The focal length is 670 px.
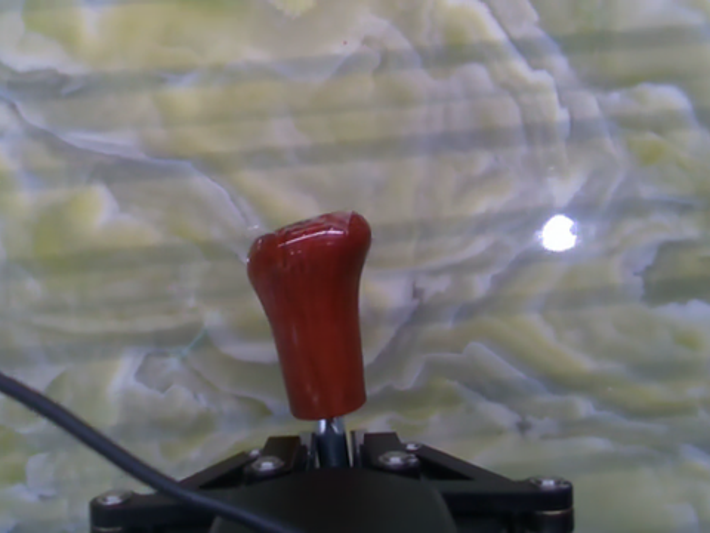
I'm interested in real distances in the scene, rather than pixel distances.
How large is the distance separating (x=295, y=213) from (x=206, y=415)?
102 mm

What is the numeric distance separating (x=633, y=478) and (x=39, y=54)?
342 millimetres

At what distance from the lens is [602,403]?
0.325 m

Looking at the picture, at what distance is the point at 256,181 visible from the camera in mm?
309

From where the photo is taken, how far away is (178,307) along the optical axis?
0.308 meters

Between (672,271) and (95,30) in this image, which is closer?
(95,30)

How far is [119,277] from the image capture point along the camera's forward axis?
30.6cm

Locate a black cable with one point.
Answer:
(52, 412)

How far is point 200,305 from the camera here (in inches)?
12.16

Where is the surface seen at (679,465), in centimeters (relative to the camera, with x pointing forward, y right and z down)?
(32.9, 15.7, 9.6)

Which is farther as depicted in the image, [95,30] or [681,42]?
[681,42]

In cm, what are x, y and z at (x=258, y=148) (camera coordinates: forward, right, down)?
(30.9, -4.5, -5.5)

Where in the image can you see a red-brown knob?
(311,320)

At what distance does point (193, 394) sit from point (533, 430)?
16.2 cm

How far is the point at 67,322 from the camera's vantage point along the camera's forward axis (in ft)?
0.999

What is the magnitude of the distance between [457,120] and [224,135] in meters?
0.110

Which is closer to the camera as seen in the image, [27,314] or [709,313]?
[27,314]

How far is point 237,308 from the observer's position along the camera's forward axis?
1.018ft

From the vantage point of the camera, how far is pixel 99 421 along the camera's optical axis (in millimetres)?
307
